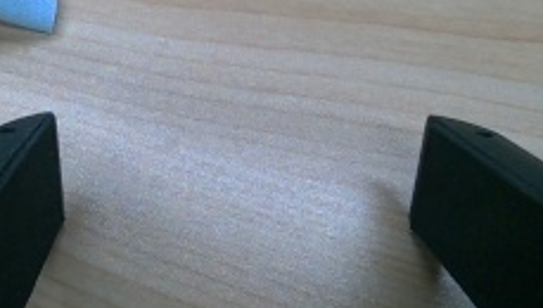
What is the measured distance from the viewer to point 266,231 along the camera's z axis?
0.105 meters

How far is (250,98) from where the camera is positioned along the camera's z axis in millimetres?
118

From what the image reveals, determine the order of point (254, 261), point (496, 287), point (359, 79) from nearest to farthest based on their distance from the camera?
point (496, 287), point (254, 261), point (359, 79)

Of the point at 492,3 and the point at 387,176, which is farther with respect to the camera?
the point at 492,3

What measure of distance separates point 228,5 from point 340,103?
0.124 feet

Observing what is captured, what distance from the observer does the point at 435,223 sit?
9.1cm

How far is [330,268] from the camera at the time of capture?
104 millimetres

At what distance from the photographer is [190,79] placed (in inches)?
4.65

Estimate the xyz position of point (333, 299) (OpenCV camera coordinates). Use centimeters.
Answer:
(1.1, 2.7, 10.1)

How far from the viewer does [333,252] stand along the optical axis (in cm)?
10.5

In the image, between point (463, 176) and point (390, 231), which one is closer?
point (463, 176)

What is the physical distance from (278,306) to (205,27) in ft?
0.222

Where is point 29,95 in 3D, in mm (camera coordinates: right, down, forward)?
(-55, -13, 110)

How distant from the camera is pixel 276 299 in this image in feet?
0.327

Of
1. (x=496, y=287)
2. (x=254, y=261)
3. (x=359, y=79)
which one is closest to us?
(x=496, y=287)

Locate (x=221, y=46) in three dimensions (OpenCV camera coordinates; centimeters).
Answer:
(-1.2, -2.6, 12.3)

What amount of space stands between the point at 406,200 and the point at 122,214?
0.059 m

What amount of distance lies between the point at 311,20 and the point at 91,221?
2.85 inches

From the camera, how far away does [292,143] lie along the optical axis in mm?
115

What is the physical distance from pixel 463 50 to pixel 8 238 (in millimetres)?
111

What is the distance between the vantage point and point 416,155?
11.7cm

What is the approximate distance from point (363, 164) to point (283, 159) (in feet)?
0.057
